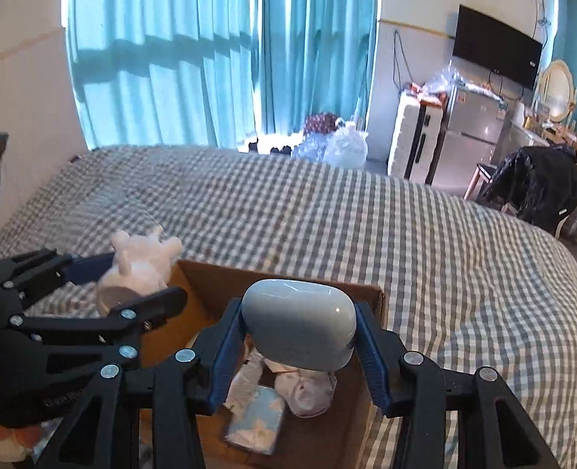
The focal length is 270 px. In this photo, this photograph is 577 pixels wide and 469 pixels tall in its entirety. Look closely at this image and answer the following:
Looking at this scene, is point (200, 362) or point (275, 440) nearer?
point (200, 362)

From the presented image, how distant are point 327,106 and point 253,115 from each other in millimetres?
638

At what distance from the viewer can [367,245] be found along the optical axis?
0.391 metres

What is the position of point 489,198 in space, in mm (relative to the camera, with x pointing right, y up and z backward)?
(885, 165, -922)

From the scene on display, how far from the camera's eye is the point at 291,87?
1.979m

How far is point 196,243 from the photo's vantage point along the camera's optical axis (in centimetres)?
41.9

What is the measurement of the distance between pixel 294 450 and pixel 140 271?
228 millimetres

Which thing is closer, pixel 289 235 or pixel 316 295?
pixel 316 295

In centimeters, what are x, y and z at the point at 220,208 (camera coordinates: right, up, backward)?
(-12.5, 4.7, -47.3)

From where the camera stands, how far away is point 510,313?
0.276 m

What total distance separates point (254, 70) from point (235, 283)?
2115mm

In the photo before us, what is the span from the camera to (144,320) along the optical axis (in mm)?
113

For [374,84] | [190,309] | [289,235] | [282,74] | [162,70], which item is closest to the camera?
[190,309]

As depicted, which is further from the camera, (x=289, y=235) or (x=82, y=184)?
(x=82, y=184)

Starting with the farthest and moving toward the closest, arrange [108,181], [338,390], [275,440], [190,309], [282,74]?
[282,74] → [108,181] → [190,309] → [338,390] → [275,440]

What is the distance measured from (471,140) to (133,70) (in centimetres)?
194.6

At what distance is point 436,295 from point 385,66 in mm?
1898

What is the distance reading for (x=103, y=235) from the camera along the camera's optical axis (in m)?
0.375

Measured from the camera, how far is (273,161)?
549 millimetres

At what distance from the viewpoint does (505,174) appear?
0.845 m

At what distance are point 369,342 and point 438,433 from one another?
43mm

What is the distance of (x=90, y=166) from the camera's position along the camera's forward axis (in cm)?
63.4

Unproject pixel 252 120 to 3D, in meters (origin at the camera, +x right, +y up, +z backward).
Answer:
(-0.316, 0.977, -2.117)
